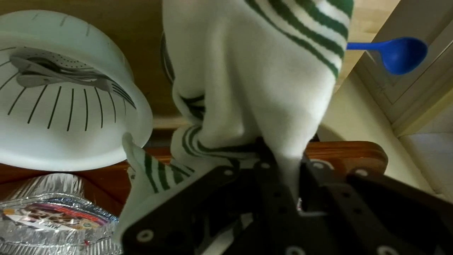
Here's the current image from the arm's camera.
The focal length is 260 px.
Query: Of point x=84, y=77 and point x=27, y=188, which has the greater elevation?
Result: Point x=27, y=188
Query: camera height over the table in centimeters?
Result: ~41.4cm
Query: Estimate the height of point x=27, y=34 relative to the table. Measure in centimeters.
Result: ~12.1cm
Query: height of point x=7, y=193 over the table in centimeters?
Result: ~17.6cm
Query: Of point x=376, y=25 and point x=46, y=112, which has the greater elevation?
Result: Point x=46, y=112
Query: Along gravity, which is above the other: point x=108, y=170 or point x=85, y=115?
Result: Point x=108, y=170
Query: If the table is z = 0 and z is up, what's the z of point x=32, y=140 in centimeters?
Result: ~11.7cm
